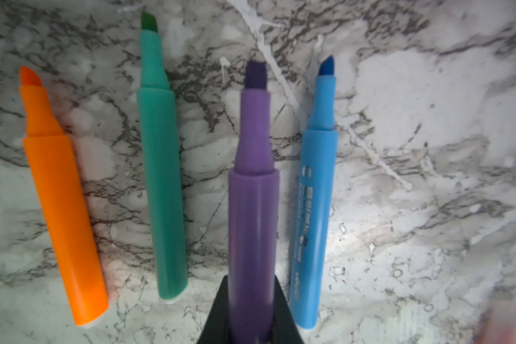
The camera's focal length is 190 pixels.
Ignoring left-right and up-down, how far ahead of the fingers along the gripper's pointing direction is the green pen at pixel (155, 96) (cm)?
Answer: 2.0cm
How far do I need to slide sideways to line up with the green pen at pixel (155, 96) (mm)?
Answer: left 37mm
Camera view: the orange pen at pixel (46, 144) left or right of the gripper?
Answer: left
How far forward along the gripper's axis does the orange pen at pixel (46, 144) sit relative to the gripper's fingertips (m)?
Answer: 0.018m
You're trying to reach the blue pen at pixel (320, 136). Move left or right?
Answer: right
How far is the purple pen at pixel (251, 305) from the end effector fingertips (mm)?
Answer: 41mm
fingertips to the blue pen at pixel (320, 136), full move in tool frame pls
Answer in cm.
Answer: right 2.9cm; up 6.6cm; forward 1.3cm
